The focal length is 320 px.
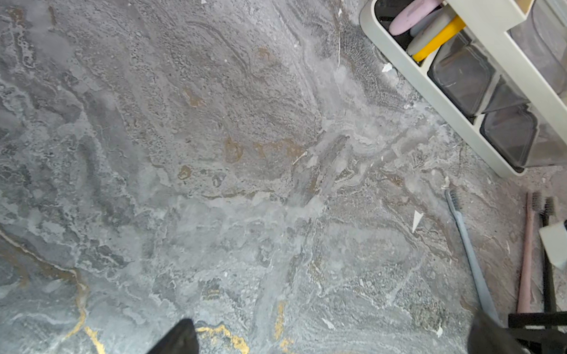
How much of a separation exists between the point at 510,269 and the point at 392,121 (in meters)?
0.196

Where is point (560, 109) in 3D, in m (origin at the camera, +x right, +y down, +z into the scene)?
(0.200, -0.045, 0.201)

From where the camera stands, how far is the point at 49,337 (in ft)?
0.655

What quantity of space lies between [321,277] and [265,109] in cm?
12.4

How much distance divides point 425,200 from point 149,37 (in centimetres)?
24.7

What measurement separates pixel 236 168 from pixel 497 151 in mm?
252

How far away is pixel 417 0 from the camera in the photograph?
0.734 ft

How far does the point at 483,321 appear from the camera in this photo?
3.32 inches

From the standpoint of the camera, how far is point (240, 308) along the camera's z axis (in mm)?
228

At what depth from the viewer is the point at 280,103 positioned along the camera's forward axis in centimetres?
24.3

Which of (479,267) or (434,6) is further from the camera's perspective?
(479,267)

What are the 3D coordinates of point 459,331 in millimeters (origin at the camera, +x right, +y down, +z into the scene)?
(162, 132, 283)

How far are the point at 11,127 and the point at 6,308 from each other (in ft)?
0.290

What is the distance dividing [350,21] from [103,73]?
0.611ft

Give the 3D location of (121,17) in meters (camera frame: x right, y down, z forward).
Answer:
(-0.101, -0.096, 0.214)

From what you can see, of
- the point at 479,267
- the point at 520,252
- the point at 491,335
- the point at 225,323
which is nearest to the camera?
the point at 491,335

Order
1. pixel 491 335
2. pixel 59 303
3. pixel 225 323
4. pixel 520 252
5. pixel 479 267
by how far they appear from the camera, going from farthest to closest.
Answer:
pixel 520 252
pixel 479 267
pixel 225 323
pixel 59 303
pixel 491 335

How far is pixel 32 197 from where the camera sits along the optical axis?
19.9cm

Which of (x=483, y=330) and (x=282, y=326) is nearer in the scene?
(x=483, y=330)

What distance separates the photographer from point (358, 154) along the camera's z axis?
260 millimetres

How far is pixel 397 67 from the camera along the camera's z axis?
27.3cm

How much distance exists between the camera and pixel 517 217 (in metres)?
0.315
